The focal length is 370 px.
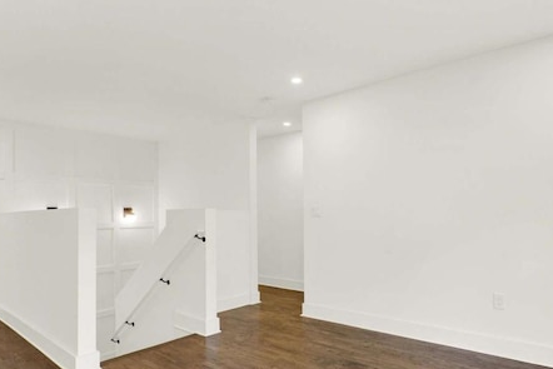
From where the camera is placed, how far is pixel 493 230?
317 centimetres

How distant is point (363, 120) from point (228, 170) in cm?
248

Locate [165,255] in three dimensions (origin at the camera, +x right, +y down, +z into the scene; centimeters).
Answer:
(-135, 89, 456)

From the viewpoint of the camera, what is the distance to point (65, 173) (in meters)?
6.33

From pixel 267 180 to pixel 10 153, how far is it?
3943mm

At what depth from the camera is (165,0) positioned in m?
2.67

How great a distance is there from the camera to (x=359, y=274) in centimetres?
406

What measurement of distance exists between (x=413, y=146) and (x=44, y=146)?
18.4ft

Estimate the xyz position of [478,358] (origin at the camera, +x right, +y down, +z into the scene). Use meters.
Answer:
(1.80, 1.55, 3.00)

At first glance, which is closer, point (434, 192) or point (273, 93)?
point (434, 192)

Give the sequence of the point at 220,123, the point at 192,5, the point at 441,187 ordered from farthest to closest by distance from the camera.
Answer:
1. the point at 220,123
2. the point at 441,187
3. the point at 192,5

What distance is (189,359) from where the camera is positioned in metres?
3.23

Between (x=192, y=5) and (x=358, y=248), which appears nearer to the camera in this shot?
(x=192, y=5)

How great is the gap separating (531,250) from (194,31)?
11.0 ft

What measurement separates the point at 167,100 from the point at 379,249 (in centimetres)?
322

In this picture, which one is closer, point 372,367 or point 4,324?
point 372,367

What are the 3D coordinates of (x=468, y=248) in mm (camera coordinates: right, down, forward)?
(1823, 605, 3289)

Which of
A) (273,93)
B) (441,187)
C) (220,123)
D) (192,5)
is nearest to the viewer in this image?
(192,5)

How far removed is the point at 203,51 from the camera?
3457 millimetres

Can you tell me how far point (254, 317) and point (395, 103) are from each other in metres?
3.09

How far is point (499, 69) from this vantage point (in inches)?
128

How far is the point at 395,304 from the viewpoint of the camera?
373 cm

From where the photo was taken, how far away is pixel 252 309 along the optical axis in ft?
16.3
